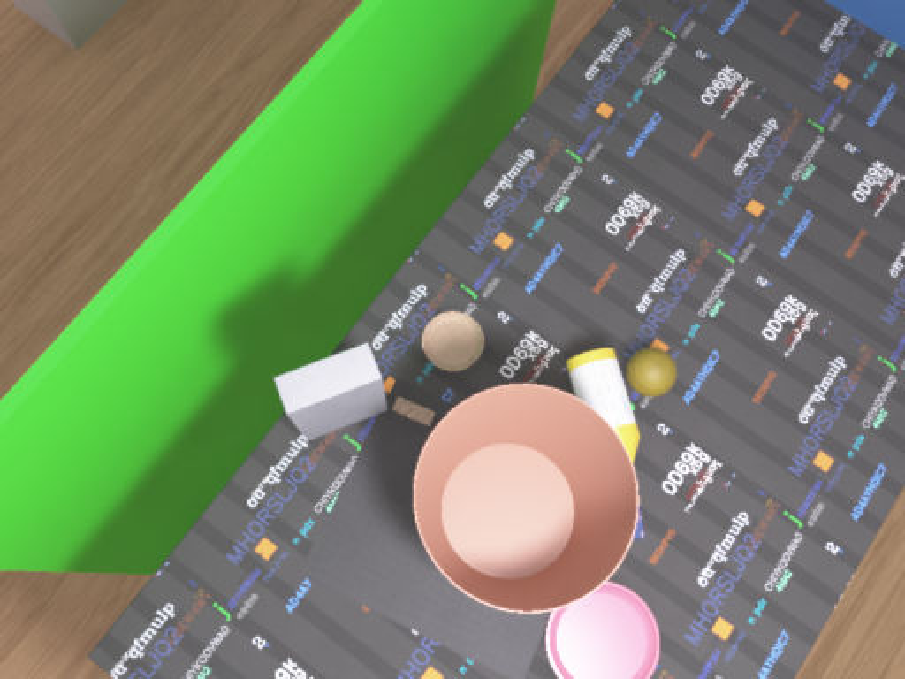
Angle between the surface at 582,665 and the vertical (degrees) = 90
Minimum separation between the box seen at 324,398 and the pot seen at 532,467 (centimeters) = 8.6
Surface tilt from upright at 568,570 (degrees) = 13
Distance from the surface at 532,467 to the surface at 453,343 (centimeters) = 20.0
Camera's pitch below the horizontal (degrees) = 74
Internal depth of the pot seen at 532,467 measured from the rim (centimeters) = 20.2
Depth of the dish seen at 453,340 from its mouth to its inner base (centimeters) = 1.2
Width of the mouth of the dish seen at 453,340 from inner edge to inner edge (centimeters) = 8.1
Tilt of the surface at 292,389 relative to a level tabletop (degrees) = 0
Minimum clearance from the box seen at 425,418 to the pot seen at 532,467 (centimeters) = 5.8
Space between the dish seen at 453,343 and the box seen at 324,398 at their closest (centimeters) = 7.5
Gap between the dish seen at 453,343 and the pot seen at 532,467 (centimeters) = 10.1
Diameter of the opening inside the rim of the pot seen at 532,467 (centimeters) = 24.3
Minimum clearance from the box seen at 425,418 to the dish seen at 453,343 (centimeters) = 5.8
